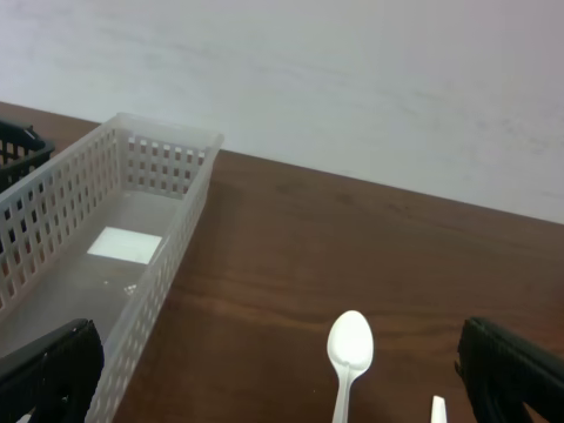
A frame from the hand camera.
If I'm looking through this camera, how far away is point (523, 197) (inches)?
24.9 inches
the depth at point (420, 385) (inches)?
12.1 inches
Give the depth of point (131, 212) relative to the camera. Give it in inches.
16.5 inches
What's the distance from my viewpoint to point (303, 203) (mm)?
523 millimeters
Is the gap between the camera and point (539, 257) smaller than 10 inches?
no
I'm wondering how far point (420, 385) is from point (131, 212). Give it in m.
0.331 meters
